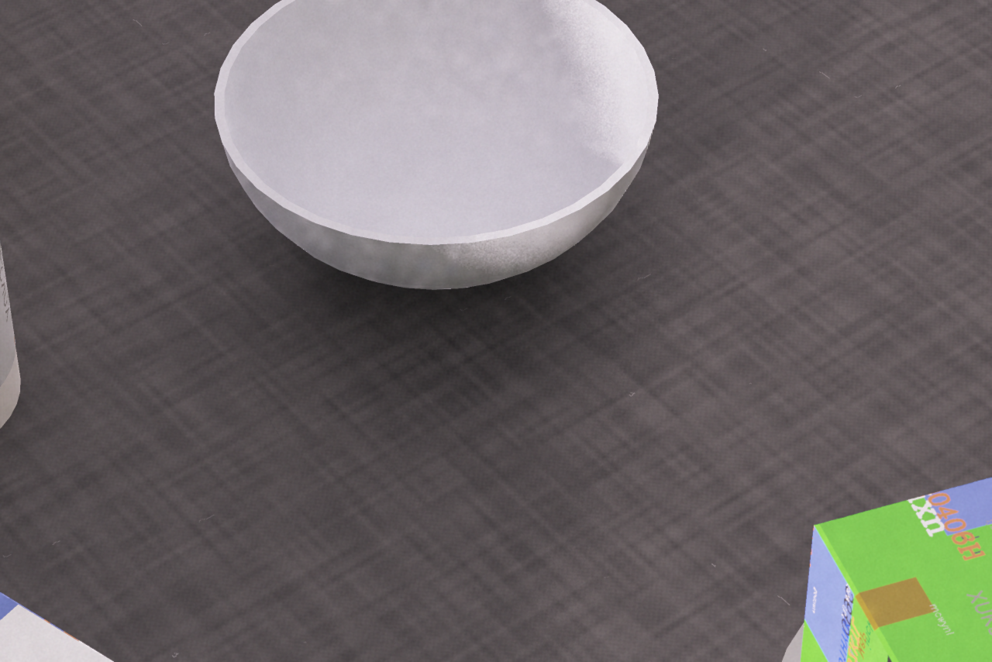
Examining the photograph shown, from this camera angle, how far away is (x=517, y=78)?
1.036 metres

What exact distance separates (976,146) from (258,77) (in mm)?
232

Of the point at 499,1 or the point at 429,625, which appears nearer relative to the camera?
the point at 429,625

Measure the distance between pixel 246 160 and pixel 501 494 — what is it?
14.1 cm

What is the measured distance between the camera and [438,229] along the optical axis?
3.293ft

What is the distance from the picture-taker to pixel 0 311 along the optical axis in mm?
926

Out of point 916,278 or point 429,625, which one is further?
point 916,278

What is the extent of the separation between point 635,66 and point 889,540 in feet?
1.260

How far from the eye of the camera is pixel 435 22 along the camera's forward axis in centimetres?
103.9

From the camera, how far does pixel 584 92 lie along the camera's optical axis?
3.352 ft

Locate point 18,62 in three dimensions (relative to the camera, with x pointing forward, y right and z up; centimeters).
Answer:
(106.9, -15.9, 8.9)

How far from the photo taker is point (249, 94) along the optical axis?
100.5 centimetres

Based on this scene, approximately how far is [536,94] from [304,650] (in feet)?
0.753

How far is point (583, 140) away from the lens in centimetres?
101.7

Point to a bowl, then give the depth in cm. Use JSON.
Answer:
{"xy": [436, 131], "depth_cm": 103.6}

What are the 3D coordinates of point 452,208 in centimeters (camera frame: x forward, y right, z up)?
(101.1, -1.4, 3.9)

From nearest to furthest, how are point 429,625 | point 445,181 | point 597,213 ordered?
point 429,625
point 597,213
point 445,181

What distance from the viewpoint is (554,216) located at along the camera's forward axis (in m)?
0.943
